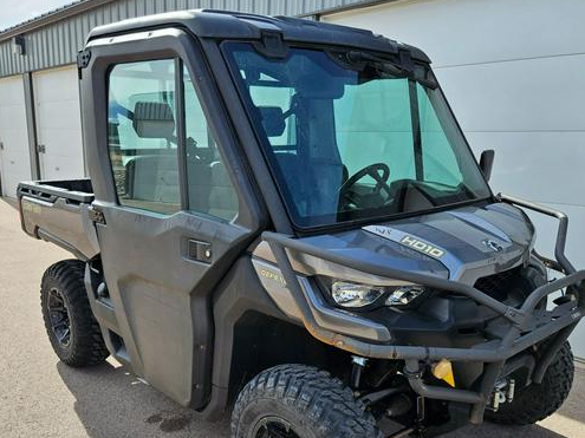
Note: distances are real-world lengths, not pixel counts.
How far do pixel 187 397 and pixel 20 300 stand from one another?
3650 millimetres

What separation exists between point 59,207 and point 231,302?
6.58 ft

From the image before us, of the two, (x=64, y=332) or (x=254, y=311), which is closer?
(x=254, y=311)

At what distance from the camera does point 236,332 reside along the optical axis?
7.80 feet

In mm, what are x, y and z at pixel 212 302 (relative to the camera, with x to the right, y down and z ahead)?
(-381, 397, 2439)

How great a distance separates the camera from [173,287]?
2.53 meters

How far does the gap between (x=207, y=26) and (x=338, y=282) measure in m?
1.26

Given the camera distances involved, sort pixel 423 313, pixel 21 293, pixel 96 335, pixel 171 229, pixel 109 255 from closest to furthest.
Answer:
pixel 423 313
pixel 171 229
pixel 109 255
pixel 96 335
pixel 21 293

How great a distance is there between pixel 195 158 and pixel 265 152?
16.8 inches

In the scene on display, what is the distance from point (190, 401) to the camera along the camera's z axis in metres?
2.58

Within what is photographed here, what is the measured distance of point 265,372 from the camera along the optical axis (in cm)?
225

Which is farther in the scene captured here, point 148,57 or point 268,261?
point 148,57

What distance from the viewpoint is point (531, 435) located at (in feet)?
10.5

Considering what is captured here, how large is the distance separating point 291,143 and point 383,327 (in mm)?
909

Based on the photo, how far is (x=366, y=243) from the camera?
2.04m

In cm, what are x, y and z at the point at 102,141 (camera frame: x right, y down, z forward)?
(-107, -44, 288)

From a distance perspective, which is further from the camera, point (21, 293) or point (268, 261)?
point (21, 293)

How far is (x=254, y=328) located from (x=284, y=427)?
46 centimetres

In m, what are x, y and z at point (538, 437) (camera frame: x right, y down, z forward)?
(1.50, 1.34, 3.19)

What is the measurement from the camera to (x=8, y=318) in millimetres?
4872

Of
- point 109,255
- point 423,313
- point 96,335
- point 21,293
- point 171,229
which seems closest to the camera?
point 423,313

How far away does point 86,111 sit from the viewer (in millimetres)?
2926

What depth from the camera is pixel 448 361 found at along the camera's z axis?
6.26 ft
